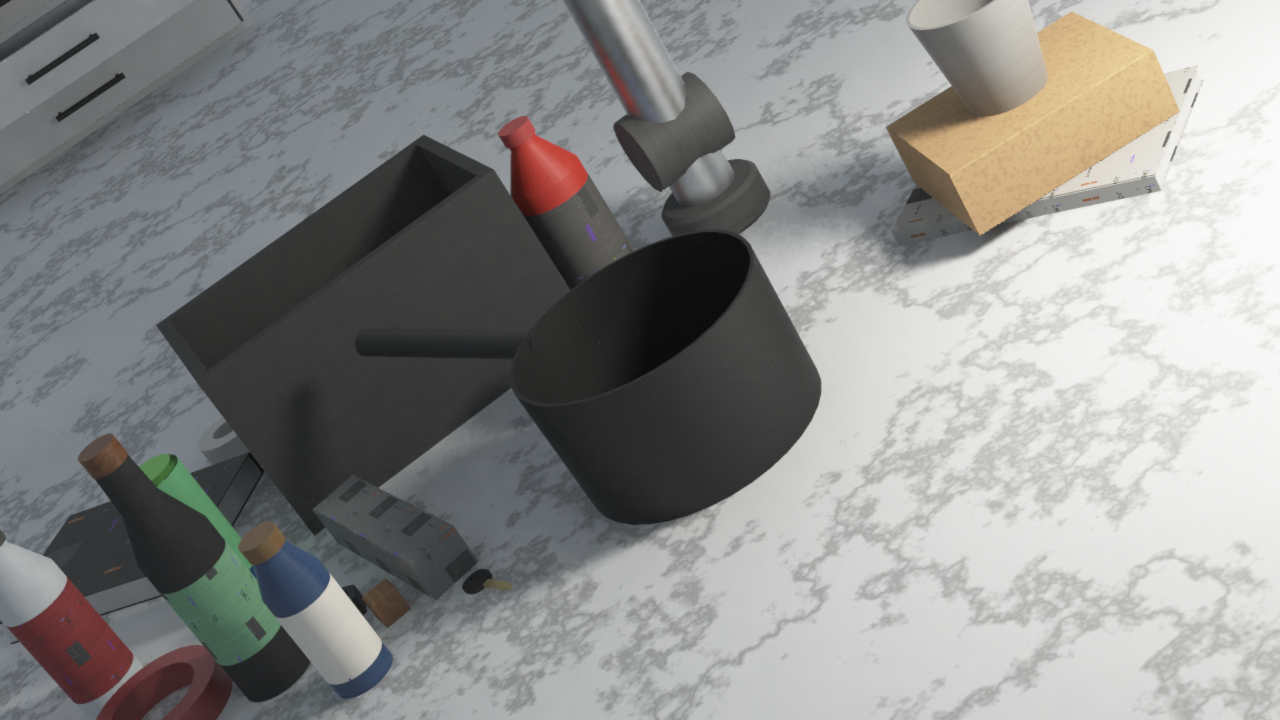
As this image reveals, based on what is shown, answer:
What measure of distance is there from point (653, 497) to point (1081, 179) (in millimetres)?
398

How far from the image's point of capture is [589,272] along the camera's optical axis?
1.639 meters

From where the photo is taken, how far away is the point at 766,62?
193.8 centimetres

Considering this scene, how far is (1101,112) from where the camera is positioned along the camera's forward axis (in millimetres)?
1374

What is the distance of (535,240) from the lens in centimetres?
159.4

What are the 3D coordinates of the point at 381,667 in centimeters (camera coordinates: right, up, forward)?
(-18.5, -22.0, 134.1)

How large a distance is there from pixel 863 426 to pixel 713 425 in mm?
104

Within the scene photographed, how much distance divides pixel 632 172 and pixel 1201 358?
0.827 m

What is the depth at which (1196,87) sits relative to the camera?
143.0 cm

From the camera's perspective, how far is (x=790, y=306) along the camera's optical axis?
1.483 meters

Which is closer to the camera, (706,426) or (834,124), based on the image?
(706,426)

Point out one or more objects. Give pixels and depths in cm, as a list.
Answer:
- block (386, 603): 138.9 cm
- bottle (561, 204): 160.7 cm

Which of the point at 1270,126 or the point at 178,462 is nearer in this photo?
the point at 1270,126

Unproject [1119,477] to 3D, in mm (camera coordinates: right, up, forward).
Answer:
(283, -69, 1105)

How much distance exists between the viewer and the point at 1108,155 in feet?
4.555

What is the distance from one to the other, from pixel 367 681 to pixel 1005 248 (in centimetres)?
56.3

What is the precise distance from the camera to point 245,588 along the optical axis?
54.03 inches

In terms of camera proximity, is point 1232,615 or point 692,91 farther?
point 692,91
